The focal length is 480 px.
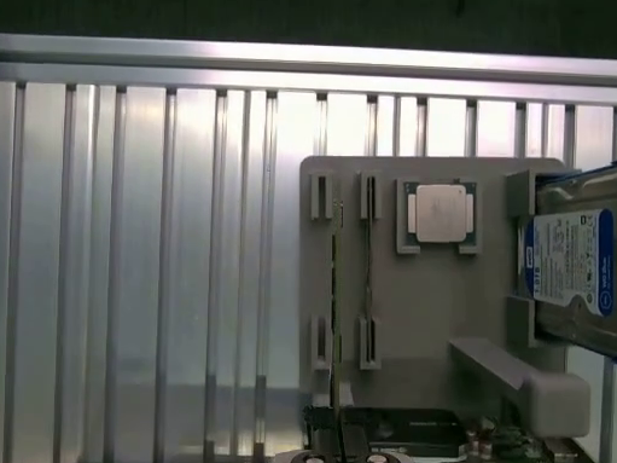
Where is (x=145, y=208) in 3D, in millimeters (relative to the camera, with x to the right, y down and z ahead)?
(-128, -18, 376)

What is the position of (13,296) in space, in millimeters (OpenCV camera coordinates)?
(-233, 52, 373)

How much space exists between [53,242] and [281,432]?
0.769ft

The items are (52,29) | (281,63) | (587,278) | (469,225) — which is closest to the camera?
(587,278)

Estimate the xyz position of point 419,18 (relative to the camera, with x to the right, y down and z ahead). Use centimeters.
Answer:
(29.3, -56.0, 126.0)

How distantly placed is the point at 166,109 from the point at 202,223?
9.5 centimetres

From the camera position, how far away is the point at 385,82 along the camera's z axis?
0.381 meters

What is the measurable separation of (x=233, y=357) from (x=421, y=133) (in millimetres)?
232

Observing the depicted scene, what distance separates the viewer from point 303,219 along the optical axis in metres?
0.370

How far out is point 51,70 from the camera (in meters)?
0.379

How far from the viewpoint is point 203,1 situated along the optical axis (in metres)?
1.249

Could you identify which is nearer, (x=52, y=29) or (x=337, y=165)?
(x=337, y=165)

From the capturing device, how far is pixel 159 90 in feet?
1.243

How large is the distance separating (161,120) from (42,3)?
3.794ft

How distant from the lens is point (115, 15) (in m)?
1.244

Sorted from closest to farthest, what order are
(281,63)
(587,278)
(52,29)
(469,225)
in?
(587,278)
(469,225)
(281,63)
(52,29)

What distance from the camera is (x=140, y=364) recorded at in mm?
373

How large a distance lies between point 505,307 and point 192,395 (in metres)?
0.255

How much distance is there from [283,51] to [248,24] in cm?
96.1

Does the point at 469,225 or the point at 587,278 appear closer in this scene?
the point at 587,278

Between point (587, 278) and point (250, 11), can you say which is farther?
point (250, 11)

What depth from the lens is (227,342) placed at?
0.373 m

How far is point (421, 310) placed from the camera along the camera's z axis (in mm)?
366
